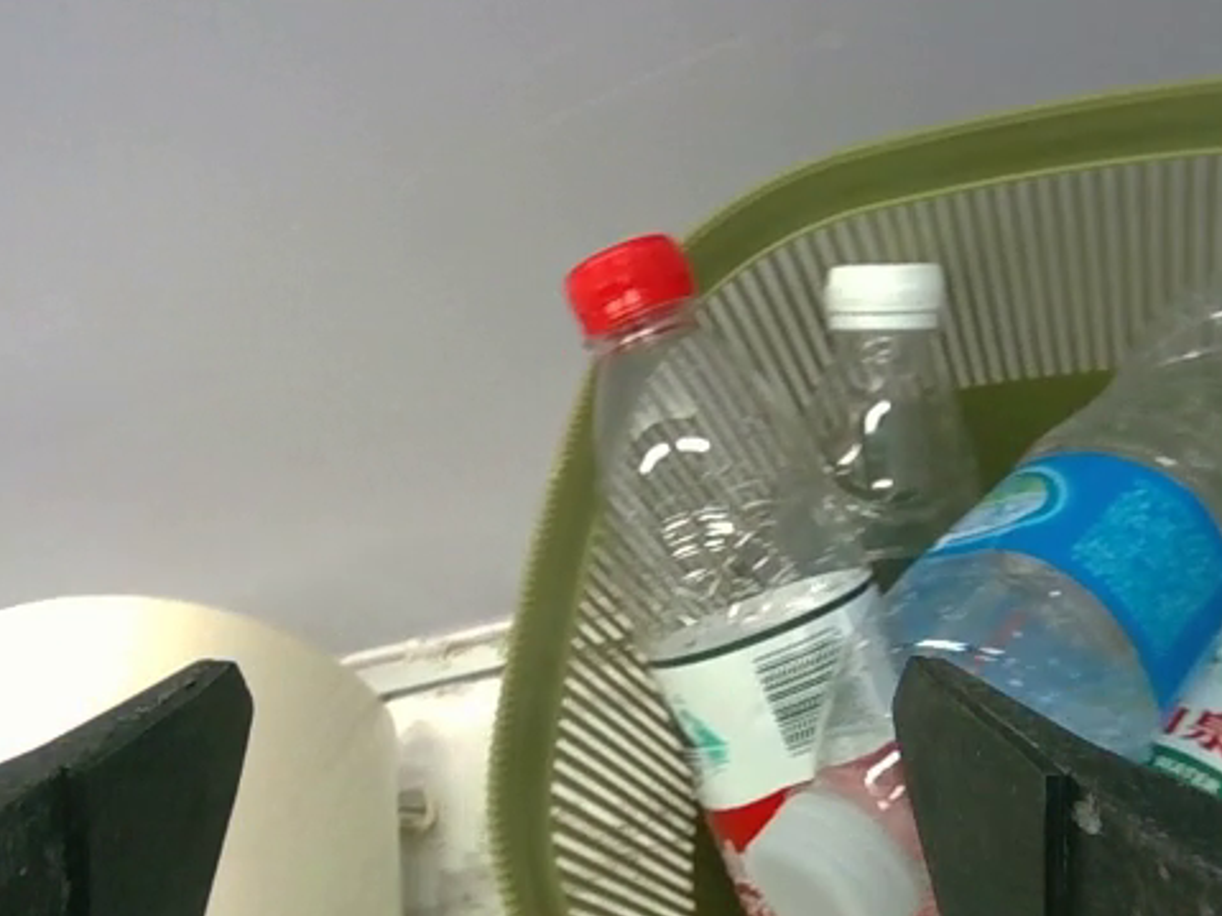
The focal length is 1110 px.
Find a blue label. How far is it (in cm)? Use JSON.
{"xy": [1082, 509], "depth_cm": 23.4}
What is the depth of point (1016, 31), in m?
0.341
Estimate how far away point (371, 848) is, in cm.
49.1
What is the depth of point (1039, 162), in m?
0.302
